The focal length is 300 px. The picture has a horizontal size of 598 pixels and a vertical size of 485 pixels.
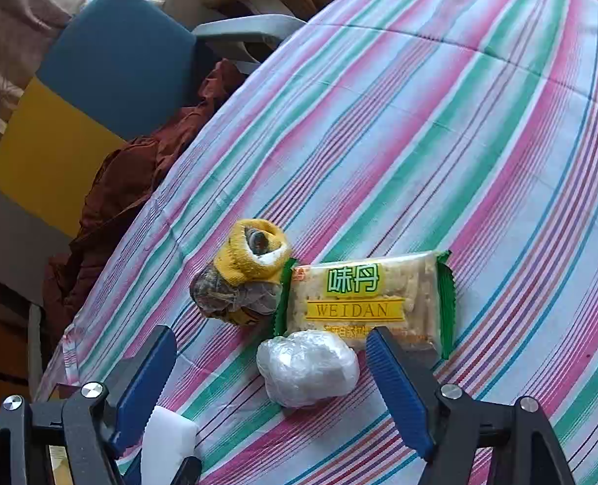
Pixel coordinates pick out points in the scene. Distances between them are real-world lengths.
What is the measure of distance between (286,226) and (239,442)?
169 millimetres

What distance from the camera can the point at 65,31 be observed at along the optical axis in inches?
20.34

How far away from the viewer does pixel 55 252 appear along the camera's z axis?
78.8cm

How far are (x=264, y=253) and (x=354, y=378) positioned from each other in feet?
0.313

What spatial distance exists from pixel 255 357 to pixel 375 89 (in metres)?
0.244

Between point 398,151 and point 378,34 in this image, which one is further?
point 378,34

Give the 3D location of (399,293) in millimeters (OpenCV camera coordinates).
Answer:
(53, 26, 150)

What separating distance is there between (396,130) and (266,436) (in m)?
0.239

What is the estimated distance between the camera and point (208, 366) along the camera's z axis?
0.225 metres

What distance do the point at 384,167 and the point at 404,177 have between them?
18 mm

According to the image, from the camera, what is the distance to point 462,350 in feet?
0.445

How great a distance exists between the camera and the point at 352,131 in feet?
0.769

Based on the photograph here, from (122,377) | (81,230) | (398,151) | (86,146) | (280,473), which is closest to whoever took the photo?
(122,377)

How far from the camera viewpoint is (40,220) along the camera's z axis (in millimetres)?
716

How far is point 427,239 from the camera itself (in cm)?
17.1

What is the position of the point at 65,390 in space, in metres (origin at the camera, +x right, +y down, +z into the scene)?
(-0.288, 0.188, 0.259)

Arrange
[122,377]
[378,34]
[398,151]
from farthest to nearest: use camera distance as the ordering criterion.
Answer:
[378,34], [398,151], [122,377]

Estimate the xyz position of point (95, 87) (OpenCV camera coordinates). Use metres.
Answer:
(-0.563, -0.449, 0.628)

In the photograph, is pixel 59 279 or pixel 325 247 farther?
pixel 59 279

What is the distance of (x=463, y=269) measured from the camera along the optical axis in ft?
0.498

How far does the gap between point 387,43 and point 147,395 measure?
13.32 inches

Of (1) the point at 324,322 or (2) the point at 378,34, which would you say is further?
(2) the point at 378,34

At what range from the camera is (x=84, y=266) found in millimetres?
477
